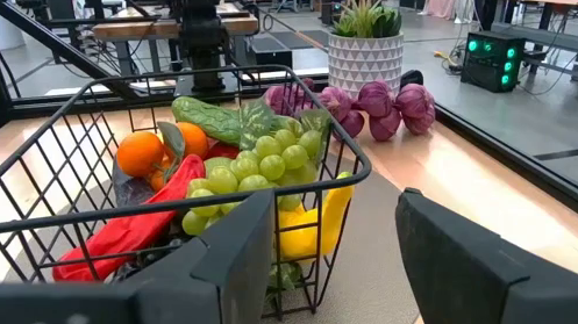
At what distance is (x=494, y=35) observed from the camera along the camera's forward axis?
12.752 ft

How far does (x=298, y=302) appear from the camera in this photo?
29.3 centimetres

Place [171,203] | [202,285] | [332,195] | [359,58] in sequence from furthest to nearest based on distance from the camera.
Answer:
[359,58]
[332,195]
[171,203]
[202,285]

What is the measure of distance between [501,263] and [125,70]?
2.077 m

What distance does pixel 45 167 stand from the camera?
1.659ft

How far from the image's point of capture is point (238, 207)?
3.61 inches

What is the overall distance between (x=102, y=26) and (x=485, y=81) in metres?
3.809

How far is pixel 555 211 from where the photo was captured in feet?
1.276

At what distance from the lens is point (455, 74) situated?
14.544 feet

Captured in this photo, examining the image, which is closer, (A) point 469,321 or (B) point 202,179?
(A) point 469,321

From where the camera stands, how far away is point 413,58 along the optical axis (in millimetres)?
4925

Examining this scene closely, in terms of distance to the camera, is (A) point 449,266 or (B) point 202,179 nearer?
(A) point 449,266

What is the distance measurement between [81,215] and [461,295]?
0.178m

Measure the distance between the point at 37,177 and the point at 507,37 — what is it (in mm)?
4397

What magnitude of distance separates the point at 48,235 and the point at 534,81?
491.6 centimetres

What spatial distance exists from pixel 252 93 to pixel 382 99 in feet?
1.076

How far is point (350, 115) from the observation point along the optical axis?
0.526m

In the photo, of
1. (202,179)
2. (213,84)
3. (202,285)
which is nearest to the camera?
(202,285)

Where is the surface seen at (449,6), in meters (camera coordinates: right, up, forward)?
(2.252, 2.184, 5.068)

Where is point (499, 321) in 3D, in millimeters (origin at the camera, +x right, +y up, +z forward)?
(34, -26, 61)

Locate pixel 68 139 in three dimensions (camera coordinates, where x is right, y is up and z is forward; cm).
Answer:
(-34.0, 3.5, 58.7)

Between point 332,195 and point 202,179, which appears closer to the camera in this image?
point 332,195

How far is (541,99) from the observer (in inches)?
139.57
